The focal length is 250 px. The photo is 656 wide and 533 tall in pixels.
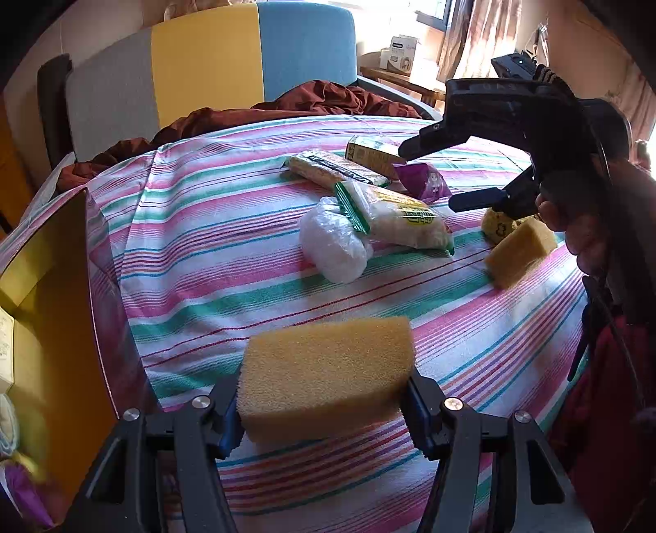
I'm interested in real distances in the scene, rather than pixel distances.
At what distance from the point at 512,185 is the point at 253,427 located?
25.4 centimetres

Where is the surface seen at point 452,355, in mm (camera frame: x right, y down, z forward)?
(83, 45, 147)

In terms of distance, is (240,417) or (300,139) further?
(300,139)

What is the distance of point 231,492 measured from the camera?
0.303ft

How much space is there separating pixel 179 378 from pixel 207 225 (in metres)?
0.13

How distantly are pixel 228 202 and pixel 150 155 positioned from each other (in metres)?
0.22

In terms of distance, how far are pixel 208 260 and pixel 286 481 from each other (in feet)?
0.52

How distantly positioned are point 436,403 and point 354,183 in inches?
6.03

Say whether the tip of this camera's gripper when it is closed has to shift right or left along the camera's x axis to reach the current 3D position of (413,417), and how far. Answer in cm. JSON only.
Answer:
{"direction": "right", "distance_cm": 3.1}

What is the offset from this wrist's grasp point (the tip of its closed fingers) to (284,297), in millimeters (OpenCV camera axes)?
(-27, -28, 32)

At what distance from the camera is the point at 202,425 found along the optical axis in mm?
63

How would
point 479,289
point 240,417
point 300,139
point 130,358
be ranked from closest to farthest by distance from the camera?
point 240,417 < point 130,358 < point 479,289 < point 300,139

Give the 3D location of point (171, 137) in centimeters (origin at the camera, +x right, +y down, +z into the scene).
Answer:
(-26.1, -25.3, 31.0)

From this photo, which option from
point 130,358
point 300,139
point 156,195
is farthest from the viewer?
point 300,139

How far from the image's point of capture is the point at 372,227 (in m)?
0.16

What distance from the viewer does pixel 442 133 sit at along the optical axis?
0.13 metres

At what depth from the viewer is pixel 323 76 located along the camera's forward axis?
690 millimetres

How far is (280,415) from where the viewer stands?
7.5cm

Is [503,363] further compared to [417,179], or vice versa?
[417,179]

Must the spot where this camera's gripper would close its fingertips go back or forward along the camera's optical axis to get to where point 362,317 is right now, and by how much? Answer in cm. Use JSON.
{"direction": "forward", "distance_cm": 2.9}

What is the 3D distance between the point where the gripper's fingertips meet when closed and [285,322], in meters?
0.04

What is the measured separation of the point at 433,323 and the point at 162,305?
0.636 feet

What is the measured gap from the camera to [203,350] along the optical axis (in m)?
0.14

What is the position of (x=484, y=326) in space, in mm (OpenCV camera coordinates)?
(119, 30, 161)

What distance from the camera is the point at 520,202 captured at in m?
0.17

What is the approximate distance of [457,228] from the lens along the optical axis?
0.748ft

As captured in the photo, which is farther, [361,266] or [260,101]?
[260,101]
